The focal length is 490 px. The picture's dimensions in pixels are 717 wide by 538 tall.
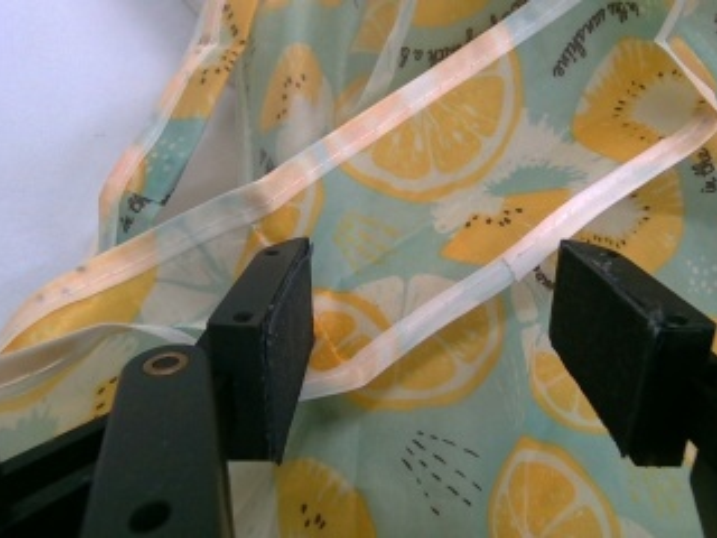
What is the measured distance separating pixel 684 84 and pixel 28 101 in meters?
0.22

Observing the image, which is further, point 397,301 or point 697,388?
point 397,301

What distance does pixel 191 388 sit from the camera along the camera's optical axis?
6.4cm

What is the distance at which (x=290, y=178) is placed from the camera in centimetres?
12.4

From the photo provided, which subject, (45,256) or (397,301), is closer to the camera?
(397,301)

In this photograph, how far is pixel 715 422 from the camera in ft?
0.21

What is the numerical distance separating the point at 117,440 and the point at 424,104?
11.6 centimetres

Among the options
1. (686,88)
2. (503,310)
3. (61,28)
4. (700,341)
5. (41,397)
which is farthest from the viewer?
(61,28)

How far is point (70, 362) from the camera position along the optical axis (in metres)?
0.11

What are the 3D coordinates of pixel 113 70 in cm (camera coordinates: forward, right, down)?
(18.5, -9.2, -7.4)

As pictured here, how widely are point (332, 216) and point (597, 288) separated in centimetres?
7.0

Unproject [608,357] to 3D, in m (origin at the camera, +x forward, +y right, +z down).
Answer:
(0.078, 0.041, 0.015)

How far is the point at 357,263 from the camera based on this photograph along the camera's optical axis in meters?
0.13

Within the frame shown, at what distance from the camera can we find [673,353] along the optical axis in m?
0.07

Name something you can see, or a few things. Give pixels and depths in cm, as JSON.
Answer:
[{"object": "bag", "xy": [415, 124], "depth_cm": 13.9}]

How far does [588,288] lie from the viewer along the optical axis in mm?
85

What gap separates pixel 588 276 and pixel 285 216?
0.07 m

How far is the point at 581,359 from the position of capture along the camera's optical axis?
8.7 centimetres
